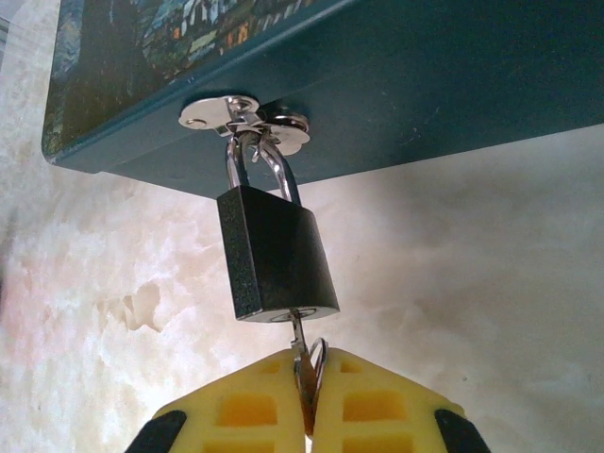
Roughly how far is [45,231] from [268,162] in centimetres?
32.6

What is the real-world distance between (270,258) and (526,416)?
7.7cm

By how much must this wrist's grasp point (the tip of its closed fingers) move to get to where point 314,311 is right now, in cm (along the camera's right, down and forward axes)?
(0.2, -1.7, -1.0)

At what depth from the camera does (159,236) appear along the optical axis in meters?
0.21

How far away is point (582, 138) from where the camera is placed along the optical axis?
0.10m

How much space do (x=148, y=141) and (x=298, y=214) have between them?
4.9cm

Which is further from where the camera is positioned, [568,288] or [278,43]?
[568,288]

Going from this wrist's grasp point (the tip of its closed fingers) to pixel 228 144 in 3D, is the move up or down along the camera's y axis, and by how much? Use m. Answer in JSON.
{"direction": "up", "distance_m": 0.057}

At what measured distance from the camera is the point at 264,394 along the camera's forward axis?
7.0 centimetres

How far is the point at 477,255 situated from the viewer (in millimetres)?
106

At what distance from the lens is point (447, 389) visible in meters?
0.10

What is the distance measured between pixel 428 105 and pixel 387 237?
1.92 inches

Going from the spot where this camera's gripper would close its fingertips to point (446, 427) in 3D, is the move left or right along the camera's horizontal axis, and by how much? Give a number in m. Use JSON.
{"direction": "right", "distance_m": 0.023}

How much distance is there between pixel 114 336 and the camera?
22.7 cm

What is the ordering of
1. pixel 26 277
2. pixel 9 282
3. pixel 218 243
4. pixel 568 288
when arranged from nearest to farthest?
1. pixel 568 288
2. pixel 218 243
3. pixel 26 277
4. pixel 9 282

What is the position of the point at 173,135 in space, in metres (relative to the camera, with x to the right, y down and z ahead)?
(-0.035, -0.025, 0.099)

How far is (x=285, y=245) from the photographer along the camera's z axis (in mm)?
82

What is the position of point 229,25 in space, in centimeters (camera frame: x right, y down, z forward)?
(-1.4, -3.8, 6.9)

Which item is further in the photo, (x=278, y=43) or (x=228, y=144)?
(x=228, y=144)

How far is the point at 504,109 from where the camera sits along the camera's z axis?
89 mm

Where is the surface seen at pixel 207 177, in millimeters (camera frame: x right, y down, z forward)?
(-38, -21, 148)

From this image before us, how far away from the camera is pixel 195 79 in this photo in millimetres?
76

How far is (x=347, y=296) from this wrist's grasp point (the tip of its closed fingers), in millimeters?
42

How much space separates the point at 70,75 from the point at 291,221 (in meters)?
0.09

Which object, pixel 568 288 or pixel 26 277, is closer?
pixel 568 288

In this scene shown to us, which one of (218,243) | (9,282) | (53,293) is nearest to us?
(218,243)

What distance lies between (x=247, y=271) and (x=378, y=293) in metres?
0.06
